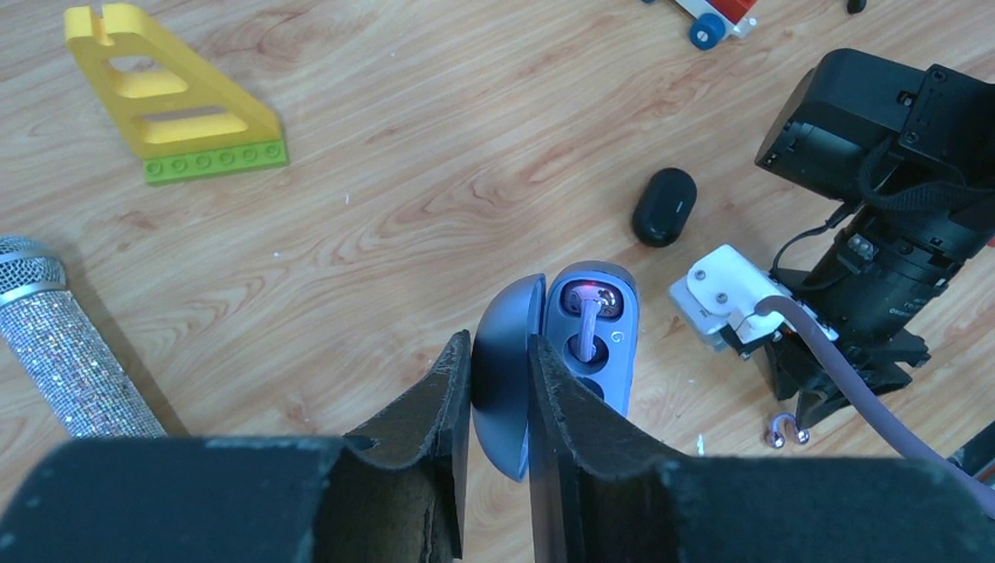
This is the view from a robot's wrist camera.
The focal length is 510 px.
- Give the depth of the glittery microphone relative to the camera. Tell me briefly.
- Estimated at 30 centimeters.
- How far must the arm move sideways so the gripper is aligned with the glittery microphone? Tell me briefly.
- Looks like 27 centimeters to the left.
